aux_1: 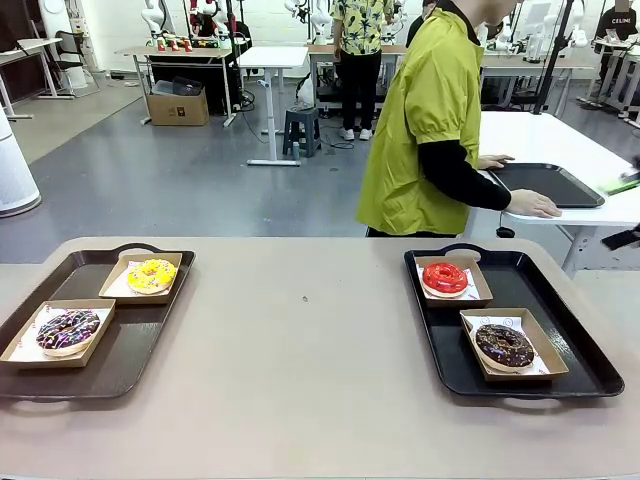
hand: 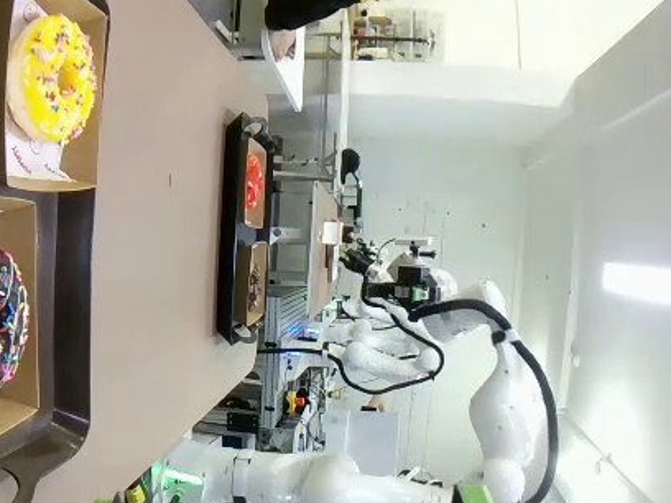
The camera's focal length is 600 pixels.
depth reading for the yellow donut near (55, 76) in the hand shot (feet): 1.2
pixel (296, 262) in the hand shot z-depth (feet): 9.6
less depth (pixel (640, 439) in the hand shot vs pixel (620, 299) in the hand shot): pixel (640, 439) in the hand shot
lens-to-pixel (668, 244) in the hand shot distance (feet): 9.6
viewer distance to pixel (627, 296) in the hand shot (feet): 11.0
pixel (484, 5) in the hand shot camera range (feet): 14.5
